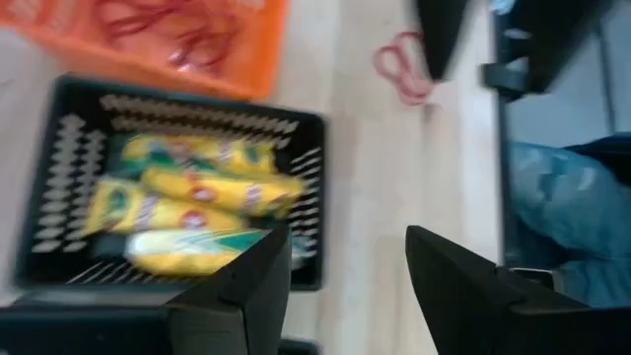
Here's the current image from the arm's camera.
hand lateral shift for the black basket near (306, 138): 1.9 centimetres left.
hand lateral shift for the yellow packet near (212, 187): 7.3 centimetres left.
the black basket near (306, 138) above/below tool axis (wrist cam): 0.6 centimetres up.
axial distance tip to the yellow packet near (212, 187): 8.0 centimetres.
